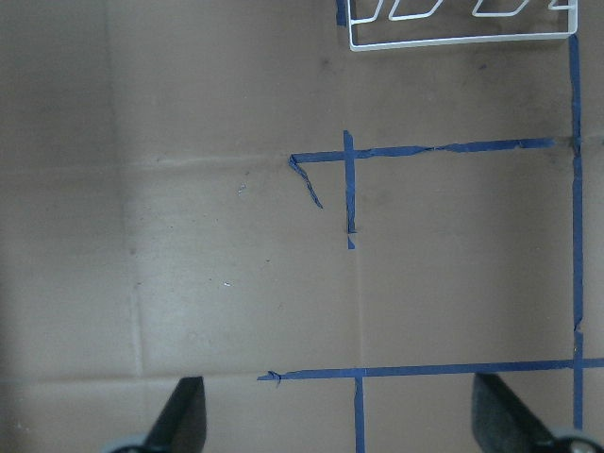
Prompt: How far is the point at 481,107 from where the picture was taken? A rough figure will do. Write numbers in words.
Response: Forty-six centimetres

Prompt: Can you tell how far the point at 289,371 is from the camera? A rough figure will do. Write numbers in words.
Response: Forty-nine centimetres

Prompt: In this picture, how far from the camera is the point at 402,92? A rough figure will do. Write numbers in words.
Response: Forty-six centimetres

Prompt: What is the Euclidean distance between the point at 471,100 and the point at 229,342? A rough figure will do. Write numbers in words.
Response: Thirty-seven centimetres

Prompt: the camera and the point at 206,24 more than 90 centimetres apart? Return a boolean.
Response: False

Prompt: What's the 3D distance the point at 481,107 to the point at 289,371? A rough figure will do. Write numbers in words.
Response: Thirty-five centimetres

